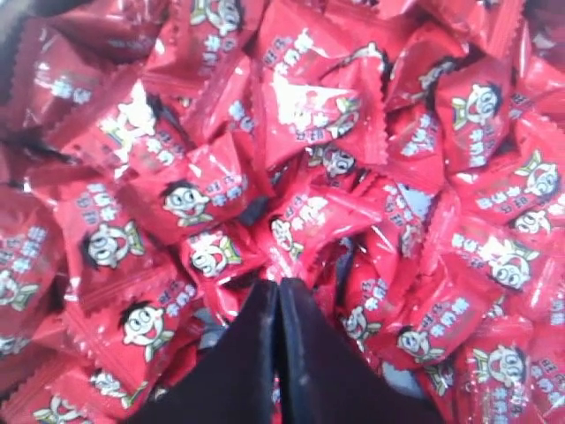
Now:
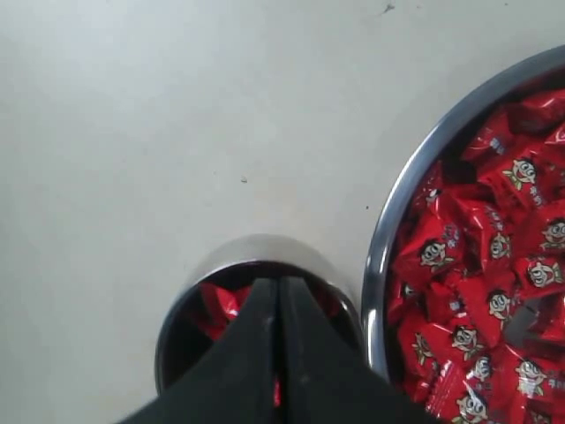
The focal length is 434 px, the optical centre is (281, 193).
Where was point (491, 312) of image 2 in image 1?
[127, 337]
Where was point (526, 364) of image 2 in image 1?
hidden
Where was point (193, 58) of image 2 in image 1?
out of view
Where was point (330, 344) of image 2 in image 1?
on the gripper
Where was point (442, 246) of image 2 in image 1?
[3, 276]
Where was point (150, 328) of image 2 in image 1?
out of view
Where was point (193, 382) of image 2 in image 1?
on the gripper
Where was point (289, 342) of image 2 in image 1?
on the gripper
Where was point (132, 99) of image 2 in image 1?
out of view
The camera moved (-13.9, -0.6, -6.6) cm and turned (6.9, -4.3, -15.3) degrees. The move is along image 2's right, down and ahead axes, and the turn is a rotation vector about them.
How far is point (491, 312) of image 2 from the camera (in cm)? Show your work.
Same point in image 1: (127, 337)
Lens distortion: small
Without the rotation = (127, 337) rotated by (-6.9, 4.3, 15.3) degrees = (117, 349)
Parallax in x = 117 - 491 = -374 px
Pixels from centre = 117 - 281 = -164 px
Depth = (focal length * move right - pixels from centre * move ahead) / parallax = (434 * (-13.9) - (-164) * (-6.6)) / (-374) = (-6032.6 - 1082.4) / (-374) = -7115 / (-374) = 19.0 cm
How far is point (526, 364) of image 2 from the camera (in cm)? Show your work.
Same point in image 1: hidden, so can't triangulate
Estimated depth ≈ 20.5 cm
